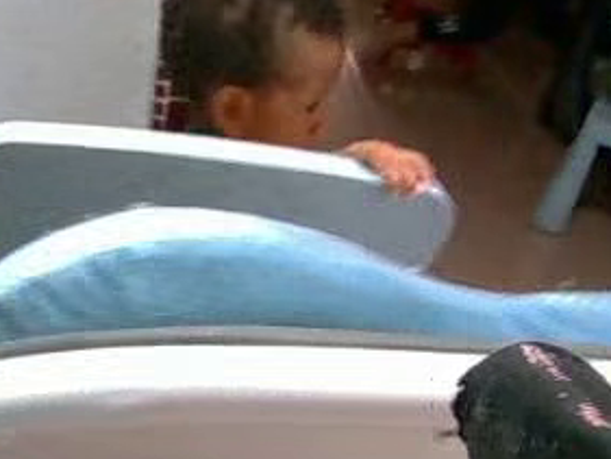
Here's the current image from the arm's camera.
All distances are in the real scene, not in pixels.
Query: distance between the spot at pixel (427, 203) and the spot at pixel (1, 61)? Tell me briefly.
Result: Around 54.0 centimeters.
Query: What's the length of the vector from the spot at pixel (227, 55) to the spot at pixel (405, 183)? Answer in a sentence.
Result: The distance is about 24.6 centimeters.
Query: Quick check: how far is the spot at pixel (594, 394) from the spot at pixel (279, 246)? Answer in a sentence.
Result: My estimate is 23.6 centimeters.
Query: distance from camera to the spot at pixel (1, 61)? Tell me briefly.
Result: Roughly 97.0 centimeters.
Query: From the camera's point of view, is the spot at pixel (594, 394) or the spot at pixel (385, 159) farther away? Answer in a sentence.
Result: It's the spot at pixel (385, 159).
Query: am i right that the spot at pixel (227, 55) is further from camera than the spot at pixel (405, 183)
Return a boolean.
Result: True
